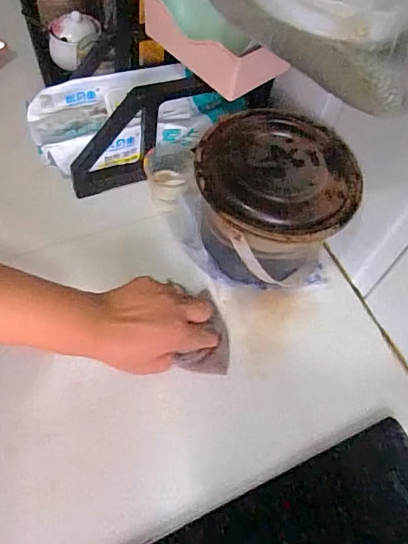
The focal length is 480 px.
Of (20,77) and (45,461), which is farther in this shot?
(20,77)

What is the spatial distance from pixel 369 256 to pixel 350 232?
38mm

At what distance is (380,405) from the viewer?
53.5 centimetres

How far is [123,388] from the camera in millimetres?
514

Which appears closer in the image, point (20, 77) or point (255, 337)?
point (255, 337)

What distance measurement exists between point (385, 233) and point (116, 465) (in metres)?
0.35

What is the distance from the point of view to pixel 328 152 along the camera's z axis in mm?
486

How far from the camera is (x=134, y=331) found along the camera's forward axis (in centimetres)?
45.5

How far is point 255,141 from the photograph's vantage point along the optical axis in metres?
0.48

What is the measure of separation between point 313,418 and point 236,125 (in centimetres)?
30.9

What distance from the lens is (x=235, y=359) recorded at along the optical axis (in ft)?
1.77

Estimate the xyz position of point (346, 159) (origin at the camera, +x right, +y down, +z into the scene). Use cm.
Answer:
(14.8, -12.0, 48.5)

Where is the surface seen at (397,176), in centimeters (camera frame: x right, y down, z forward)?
(19.5, -10.0, 47.4)

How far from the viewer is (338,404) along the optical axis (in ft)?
1.75

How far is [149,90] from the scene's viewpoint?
507mm

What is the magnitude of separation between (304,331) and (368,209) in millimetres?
154

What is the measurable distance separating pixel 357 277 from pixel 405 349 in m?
0.09

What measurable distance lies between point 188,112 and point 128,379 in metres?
0.32

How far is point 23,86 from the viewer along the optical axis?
720 millimetres

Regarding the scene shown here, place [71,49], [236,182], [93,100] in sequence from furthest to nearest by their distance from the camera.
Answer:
[71,49], [93,100], [236,182]

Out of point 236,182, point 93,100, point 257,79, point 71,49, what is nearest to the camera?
point 236,182

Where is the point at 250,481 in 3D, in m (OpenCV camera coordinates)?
(0.041, 0.182, 0.489)
